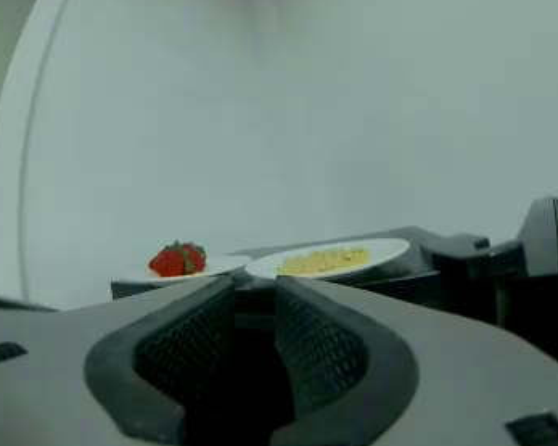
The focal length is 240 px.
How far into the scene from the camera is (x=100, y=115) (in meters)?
0.573

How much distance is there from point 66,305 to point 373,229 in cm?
94.4

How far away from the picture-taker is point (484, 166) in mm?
568

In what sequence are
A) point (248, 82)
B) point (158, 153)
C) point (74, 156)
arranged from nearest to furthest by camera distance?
point (74, 156) → point (158, 153) → point (248, 82)

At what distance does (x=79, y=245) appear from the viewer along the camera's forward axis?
54.0 centimetres

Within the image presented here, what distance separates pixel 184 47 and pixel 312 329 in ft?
3.491

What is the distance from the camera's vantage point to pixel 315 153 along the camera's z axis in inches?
37.02

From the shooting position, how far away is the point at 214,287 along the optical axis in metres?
0.106

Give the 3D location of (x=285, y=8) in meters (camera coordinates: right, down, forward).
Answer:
(0.052, -1.054, 0.912)

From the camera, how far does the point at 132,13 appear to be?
0.611 m

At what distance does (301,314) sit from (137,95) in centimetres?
84.9

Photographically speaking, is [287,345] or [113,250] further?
[113,250]

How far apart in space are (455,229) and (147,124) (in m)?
1.013

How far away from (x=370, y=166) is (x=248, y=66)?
724 millimetres

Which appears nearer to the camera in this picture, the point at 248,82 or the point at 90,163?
the point at 90,163

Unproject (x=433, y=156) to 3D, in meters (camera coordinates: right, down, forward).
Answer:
(0.476, -0.179, 0.663)

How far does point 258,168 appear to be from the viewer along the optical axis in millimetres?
948

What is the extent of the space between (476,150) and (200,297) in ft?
2.599

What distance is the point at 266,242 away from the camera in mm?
936

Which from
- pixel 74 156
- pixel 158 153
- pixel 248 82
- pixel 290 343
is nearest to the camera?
pixel 290 343

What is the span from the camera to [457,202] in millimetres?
643

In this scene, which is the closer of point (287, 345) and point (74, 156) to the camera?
point (287, 345)

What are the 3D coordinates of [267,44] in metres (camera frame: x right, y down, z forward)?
(-0.044, -0.866, 0.977)
